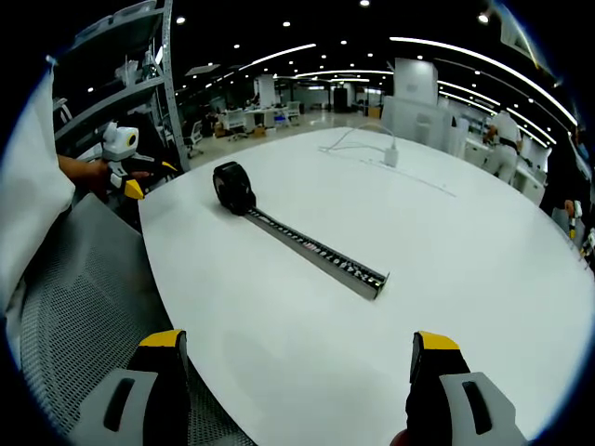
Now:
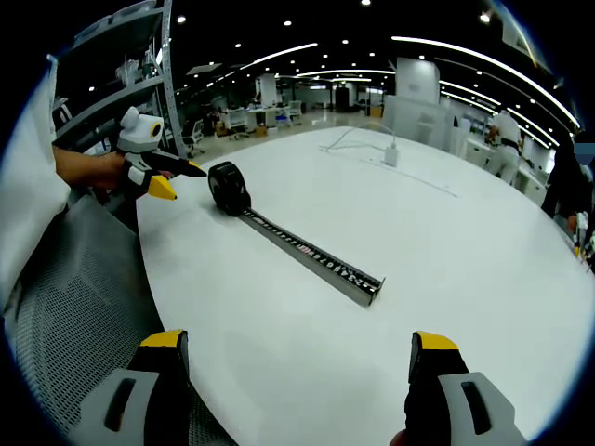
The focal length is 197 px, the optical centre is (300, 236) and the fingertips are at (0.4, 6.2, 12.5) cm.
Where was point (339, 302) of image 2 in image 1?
[345, 298]
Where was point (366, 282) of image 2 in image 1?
[372, 277]
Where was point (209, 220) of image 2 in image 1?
[214, 219]
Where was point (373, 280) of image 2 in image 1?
[378, 275]
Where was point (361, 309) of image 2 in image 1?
[366, 304]
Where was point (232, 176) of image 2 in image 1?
[238, 175]
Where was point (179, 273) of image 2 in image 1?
[182, 272]
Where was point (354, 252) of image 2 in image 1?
[358, 249]
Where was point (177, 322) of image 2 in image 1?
[185, 320]
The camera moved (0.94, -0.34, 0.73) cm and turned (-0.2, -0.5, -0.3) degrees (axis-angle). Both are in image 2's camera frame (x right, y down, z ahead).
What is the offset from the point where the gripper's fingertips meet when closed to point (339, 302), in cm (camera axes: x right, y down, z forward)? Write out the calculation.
In image 1: (345, 298)
Lens distortion: small
With the camera's turn undone = (345, 298) rotated by (0.2, 0.5, 0.3) degrees = (346, 298)
Shift in x = 346 - 339 = 7 px, too small to triangulate
Estimated depth ≈ 18.2 cm
Right of the camera ≈ 3.9 cm
Down from the camera ≈ 6.5 cm
From the fingertips = (right, down, depth) - fingertips = (3.9, 6.5, 18.2) - (0.4, 6.2, 12.5) = (3.5, 0.3, 5.7) cm
Between the fingers? no
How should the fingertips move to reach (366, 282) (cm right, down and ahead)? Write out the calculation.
In image 1: (372, 277)
Lens distortion: small
With the camera's turn undone = (372, 277) rotated by (0.2, 0.5, 0.3) degrees = (374, 277)
Shift in x = 374 - 366 = 8 px, too small to triangulate
Estimated depth ≈ 19.0 cm
Right of the camera ≈ 6.8 cm
Down from the camera ≈ 4.7 cm
From the fingertips = (right, down, depth) - fingertips = (6.8, 4.7, 19.0) - (0.4, 6.2, 12.5) = (6.4, -1.5, 6.5) cm
Between the fingers? no
